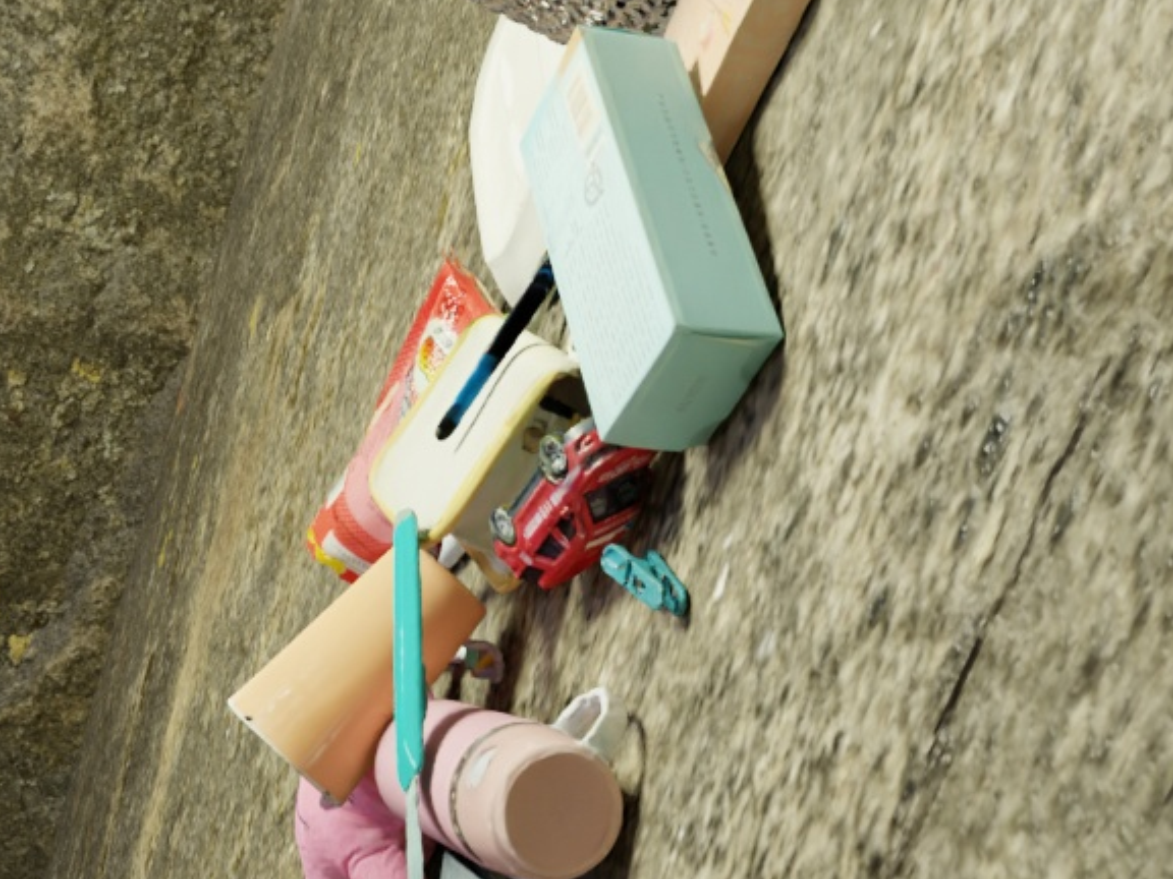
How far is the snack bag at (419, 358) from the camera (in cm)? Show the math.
Opposite edges: (475, 278), (331, 570)
Real span ~ 19.8 cm
Span in the image = sqrt((475 - 331)**2 + (570 - 278)**2) = 326 px
Focal length ~ 1870 px
Depth = focal length * real span / span in the image = 1870 * 19.8 / 326 = 113.6 cm
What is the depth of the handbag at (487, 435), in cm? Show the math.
Opposite edges: (533, 333), (427, 546)
Real span ~ 12.2 cm
Span in the image = sqrt((533 - 427)**2 + (546 - 333)**2) = 238 px
Depth = focal length * real span / span in the image = 1870 * 12.2 / 238 = 95.9 cm
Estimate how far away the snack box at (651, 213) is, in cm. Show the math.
Opposite edges: (576, 37), (709, 435)
Real span ~ 17.5 cm
Span in the image = sqrt((709 - 576)**2 + (435 - 37)**2) = 420 px
Depth = focal length * real span / span in the image = 1870 * 17.5 / 420 = 77.9 cm
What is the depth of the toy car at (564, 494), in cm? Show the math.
Opposite edges: (628, 447), (539, 589)
Real span ~ 7.4 cm
Span in the image = sqrt((628 - 539)**2 + (589 - 447)**2) = 168 px
Depth = focal length * real span / span in the image = 1870 * 7.4 / 168 = 82.4 cm
